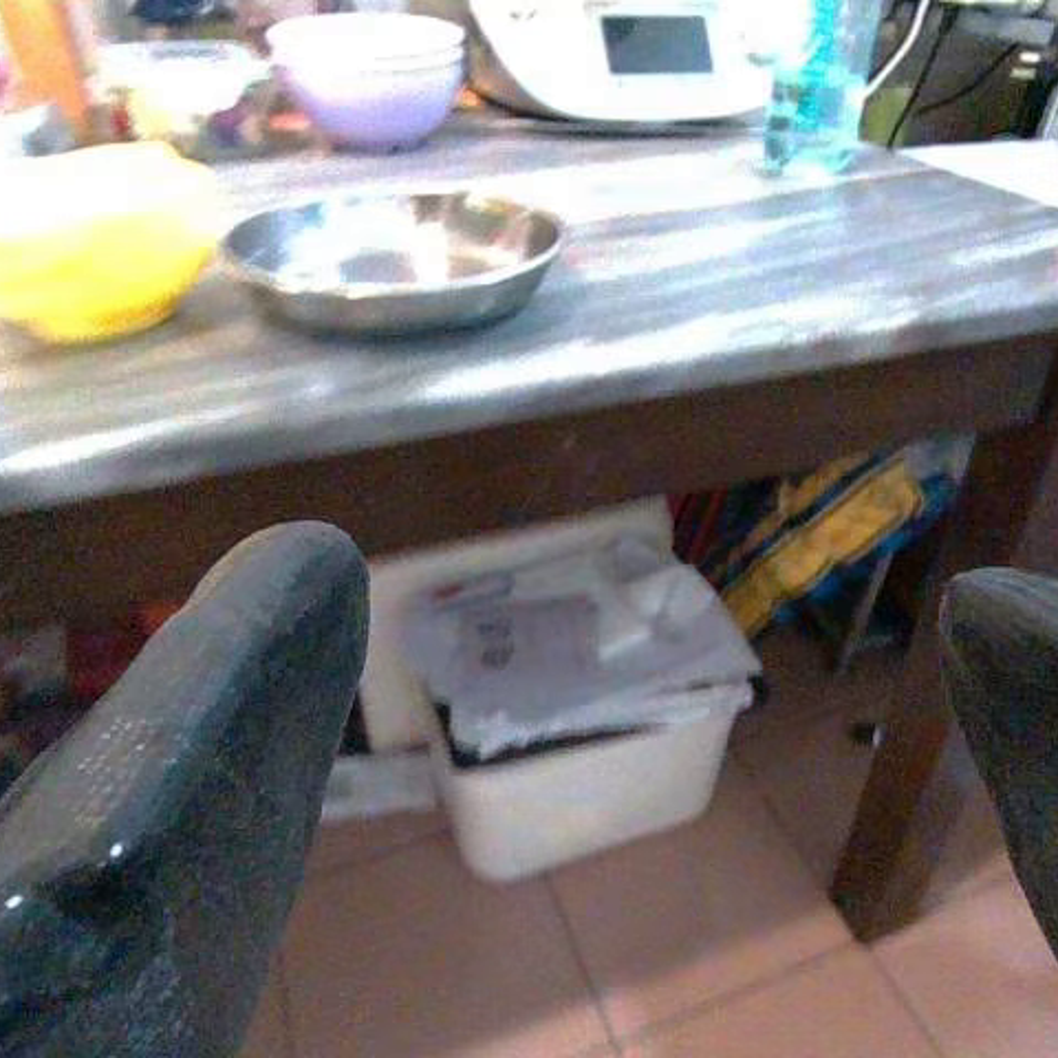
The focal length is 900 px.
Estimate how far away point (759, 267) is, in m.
0.472
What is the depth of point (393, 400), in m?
0.343
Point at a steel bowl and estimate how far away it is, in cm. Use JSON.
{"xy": [389, 263], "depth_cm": 44.0}
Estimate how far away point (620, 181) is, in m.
0.606
